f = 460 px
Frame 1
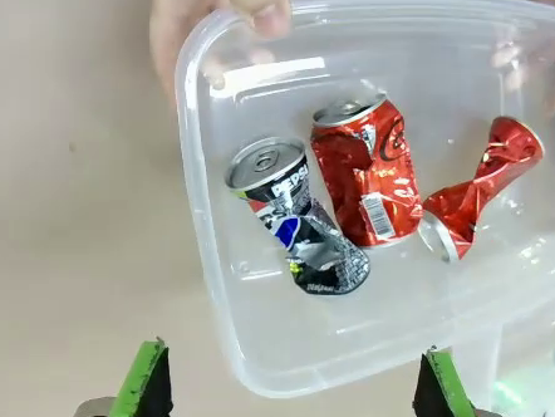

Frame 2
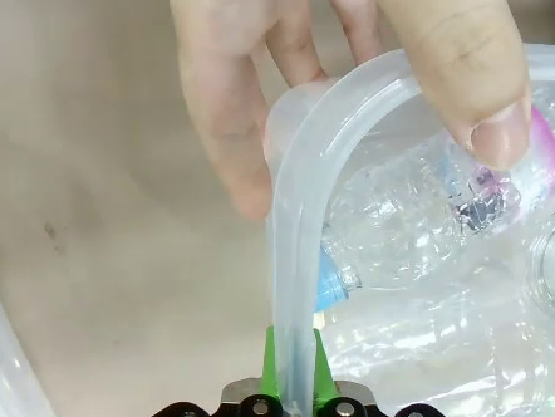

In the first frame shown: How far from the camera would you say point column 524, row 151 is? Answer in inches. 13.0
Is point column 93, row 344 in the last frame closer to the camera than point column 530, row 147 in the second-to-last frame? Yes.
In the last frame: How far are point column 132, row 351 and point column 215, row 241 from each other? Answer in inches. 3.9
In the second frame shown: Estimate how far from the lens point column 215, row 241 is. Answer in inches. 11.2
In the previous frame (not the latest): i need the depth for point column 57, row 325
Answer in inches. 14.8
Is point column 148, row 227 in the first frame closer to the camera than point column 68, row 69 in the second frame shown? No.
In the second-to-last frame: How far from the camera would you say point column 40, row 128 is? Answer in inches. 13.4
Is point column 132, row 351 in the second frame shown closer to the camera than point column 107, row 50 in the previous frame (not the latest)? Yes.
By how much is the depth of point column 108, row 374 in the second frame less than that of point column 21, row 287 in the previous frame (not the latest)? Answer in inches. 2.5
